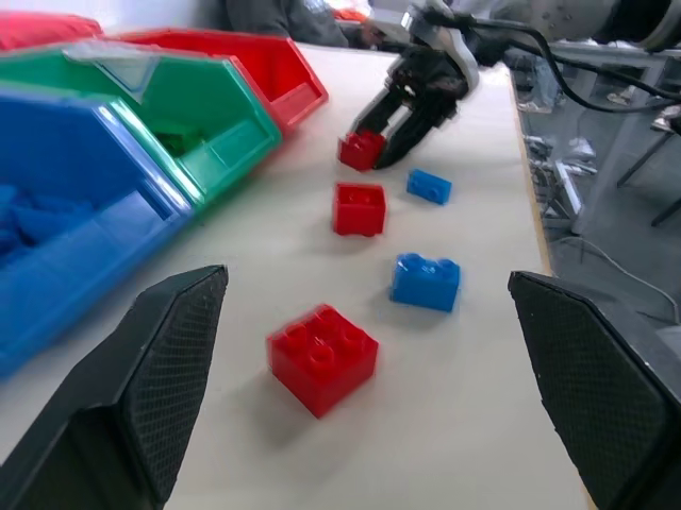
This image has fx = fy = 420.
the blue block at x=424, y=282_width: 3 cm
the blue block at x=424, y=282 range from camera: 20 cm
